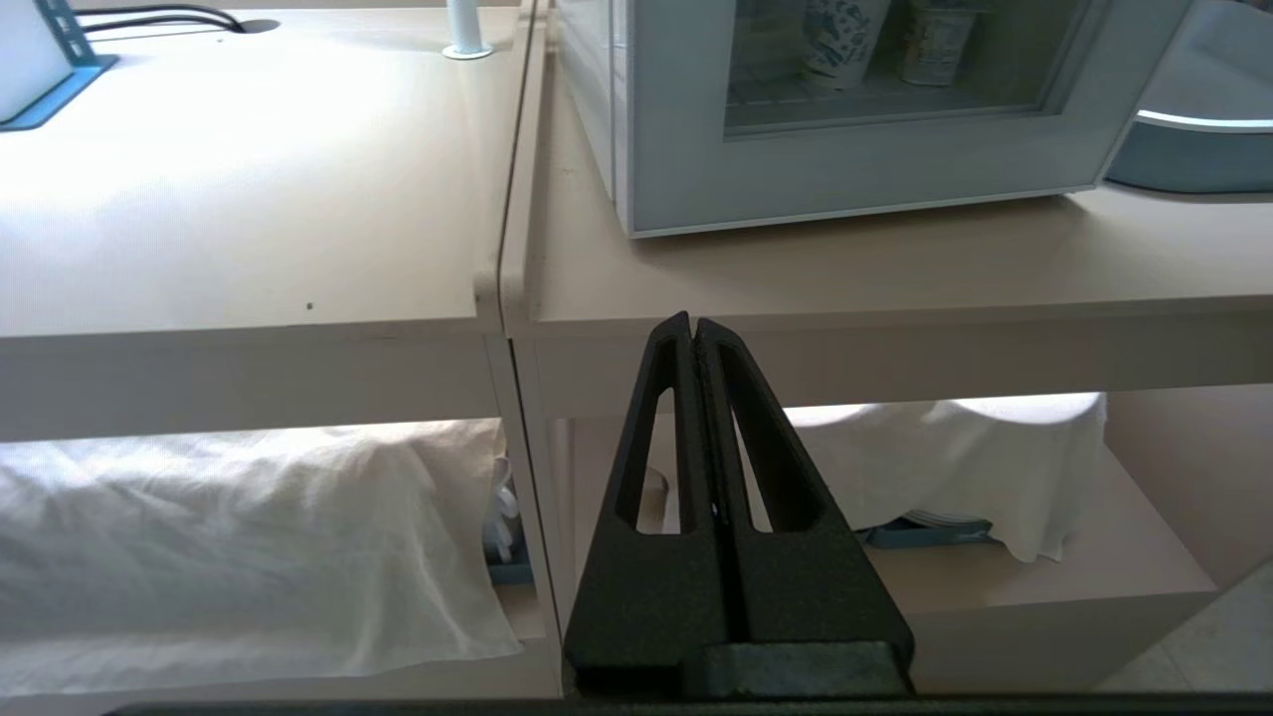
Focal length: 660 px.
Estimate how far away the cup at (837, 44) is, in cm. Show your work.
Real size ≈ 5.5 cm
Opposite edges: (804, 44), (875, 44)
Size in the image = 875 − 804 = 71 px
Distance = focal length × real size ÷ size in the image = 660 × 5.5 ÷ 71 = 51.1 cm
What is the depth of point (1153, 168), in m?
0.523
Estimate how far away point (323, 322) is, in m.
0.394
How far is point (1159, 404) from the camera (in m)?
0.868
